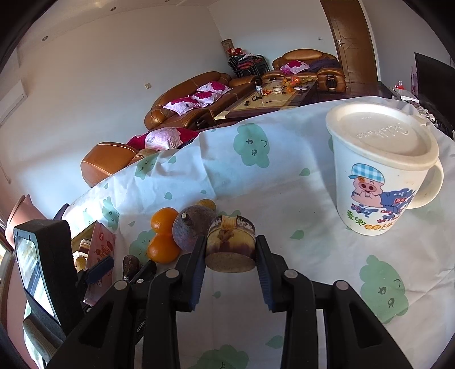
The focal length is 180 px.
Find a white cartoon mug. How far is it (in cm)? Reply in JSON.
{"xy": [370, 177], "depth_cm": 8.3}
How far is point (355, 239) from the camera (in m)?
0.129
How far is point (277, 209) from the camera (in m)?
0.187
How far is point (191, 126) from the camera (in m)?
1.884
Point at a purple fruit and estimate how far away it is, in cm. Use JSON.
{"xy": [192, 223], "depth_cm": 15.5}
